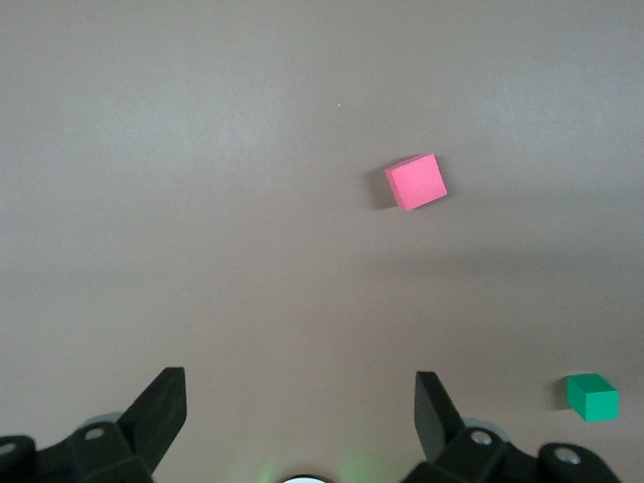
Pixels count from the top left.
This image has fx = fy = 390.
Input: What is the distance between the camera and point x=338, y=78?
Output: 550 mm
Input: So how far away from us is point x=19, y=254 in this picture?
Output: 615 mm
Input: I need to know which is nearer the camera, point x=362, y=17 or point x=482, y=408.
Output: point x=362, y=17
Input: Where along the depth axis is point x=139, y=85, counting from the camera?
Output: 556 mm
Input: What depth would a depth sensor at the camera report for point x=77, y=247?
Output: 611 mm
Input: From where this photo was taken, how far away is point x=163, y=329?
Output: 639 mm
